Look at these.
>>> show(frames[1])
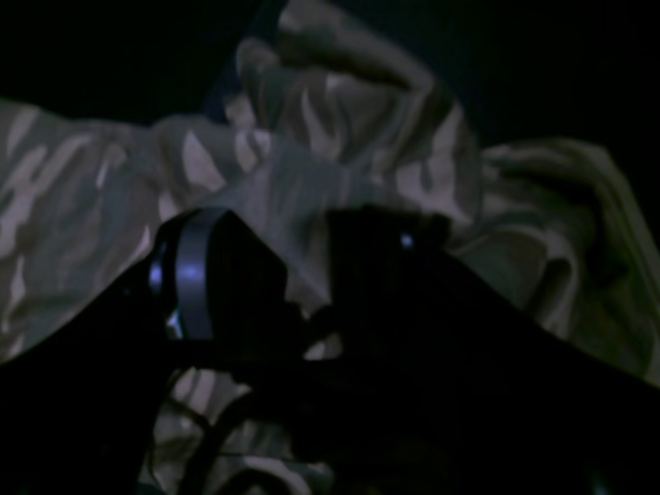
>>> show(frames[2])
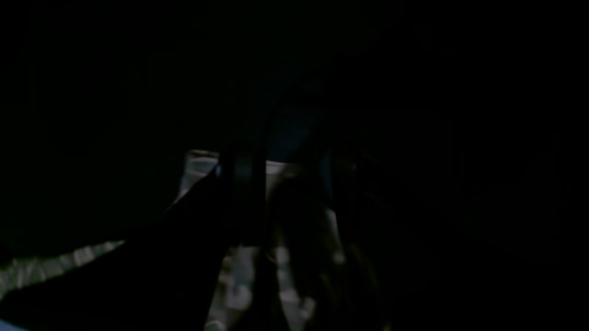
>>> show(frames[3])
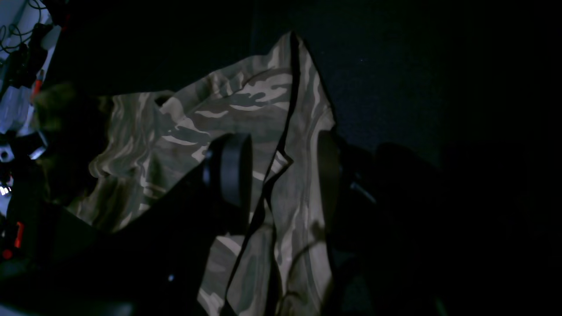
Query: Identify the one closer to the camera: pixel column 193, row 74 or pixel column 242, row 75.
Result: pixel column 242, row 75
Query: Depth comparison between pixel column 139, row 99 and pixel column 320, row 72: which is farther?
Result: pixel column 139, row 99
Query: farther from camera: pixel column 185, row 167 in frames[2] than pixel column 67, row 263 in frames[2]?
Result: no
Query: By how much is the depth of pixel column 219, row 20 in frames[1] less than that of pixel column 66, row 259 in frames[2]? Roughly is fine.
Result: 0.08m
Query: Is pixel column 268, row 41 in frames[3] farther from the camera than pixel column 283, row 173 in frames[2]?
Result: yes
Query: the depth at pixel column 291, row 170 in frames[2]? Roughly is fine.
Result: around 0.23m
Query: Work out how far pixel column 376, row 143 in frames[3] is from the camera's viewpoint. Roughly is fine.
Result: around 0.21m
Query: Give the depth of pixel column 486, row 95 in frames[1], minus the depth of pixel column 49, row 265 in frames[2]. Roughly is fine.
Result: -0.09m
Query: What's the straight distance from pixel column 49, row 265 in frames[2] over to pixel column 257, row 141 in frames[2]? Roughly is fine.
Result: around 0.35m
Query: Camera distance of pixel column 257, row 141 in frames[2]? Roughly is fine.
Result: around 0.24m
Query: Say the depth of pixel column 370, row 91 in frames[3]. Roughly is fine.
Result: around 0.22m
